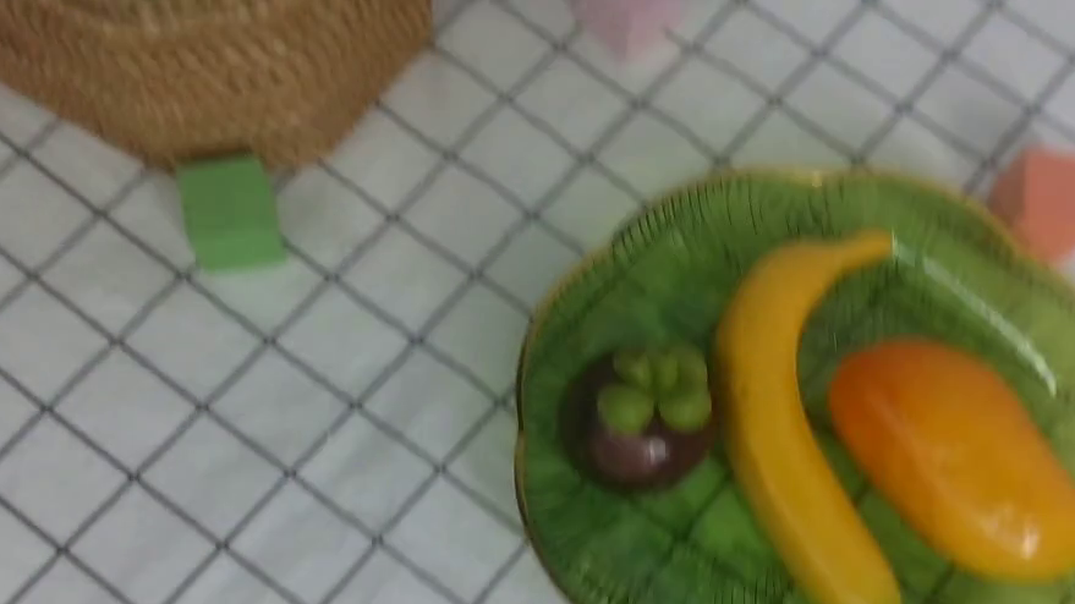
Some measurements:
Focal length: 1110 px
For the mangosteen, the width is 0.056 m.
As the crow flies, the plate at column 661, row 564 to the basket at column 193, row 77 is 0.260 m.
